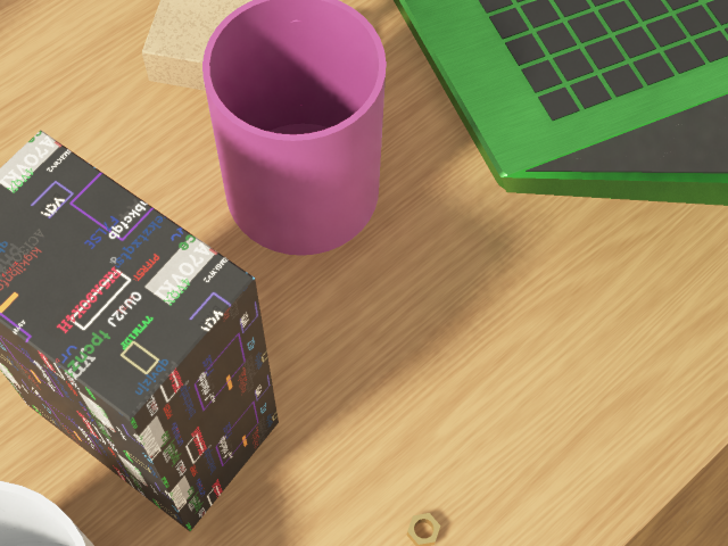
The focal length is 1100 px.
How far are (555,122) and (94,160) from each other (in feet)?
0.781

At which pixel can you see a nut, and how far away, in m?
(427, 520), 0.483 m

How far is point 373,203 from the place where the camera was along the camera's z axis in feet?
1.794

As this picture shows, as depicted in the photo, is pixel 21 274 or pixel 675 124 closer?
pixel 21 274

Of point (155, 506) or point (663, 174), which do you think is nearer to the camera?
point (663, 174)

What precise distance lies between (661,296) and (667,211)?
4.9 centimetres

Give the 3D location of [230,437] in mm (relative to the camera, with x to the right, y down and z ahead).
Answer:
(-55, 68, 452)

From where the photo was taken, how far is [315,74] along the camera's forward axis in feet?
1.756

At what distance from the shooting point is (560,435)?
0.506 meters

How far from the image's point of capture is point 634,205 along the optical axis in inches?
22.08

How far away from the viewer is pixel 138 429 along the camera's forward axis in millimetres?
357

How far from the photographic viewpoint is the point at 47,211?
14.90 inches

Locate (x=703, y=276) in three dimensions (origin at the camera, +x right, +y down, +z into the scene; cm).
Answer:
(16.8, 0.2, 54.3)

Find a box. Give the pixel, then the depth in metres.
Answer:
(129, 331), 0.359 metres

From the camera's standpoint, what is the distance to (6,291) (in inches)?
14.36

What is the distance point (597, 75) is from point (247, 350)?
10.84 inches

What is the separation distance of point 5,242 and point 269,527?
18.4 cm

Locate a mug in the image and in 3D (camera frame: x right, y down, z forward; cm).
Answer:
(297, 92), at (-3.3, -9.0, 55.0)

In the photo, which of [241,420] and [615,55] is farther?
[615,55]

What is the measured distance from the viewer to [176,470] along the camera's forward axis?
41.7 cm
